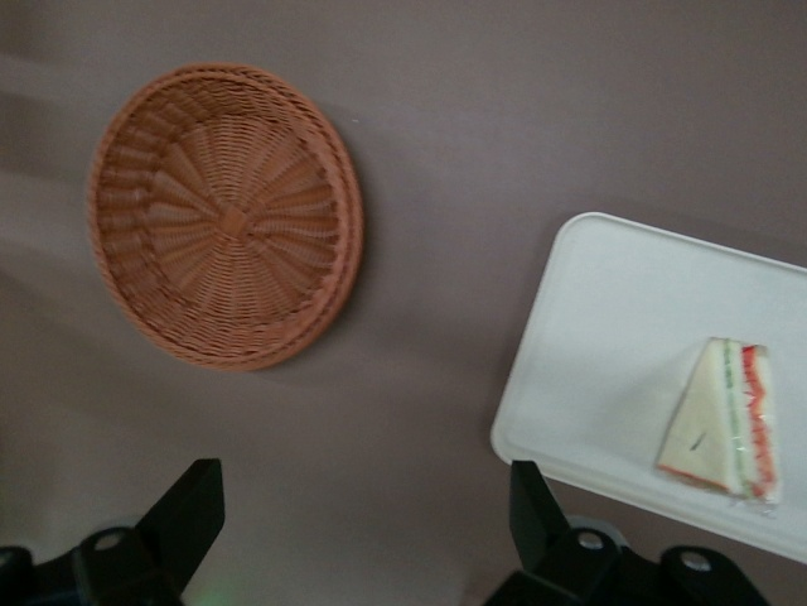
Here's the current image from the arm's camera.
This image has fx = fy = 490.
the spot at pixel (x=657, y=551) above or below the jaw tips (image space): Below.
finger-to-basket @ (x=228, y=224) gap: 41.7 centimeters.
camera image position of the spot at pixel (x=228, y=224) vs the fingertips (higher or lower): Higher.
